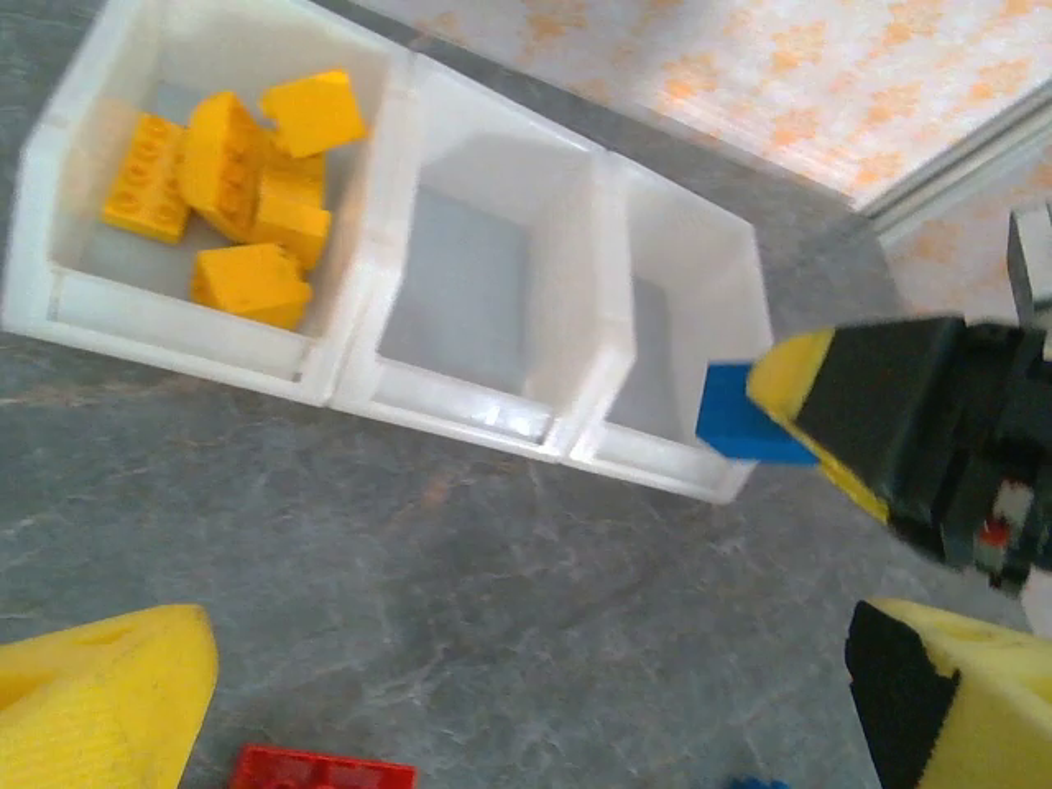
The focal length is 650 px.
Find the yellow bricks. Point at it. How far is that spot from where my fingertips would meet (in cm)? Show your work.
Where the fingertips would meet: at (526, 635), depth: about 9.4 cm
Yellow bricks: at (230, 181), depth: about 30.0 cm
Forward = object depth - fingertip depth = 30.0 - 9.4 = 20.6 cm
Right of the fingertips: about -13.5 cm
Down from the fingertips: about -13.5 cm
Total distance = sqrt(forward^2 + right^2 + down^2) = sqrt(20.6^2 + (-13.5)^2 + (-13.5)^2) = 28.1 cm
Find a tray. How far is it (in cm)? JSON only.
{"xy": [354, 280], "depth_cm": 26.2}
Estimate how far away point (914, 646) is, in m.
0.078
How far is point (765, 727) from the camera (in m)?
0.370
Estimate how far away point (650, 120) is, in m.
0.590
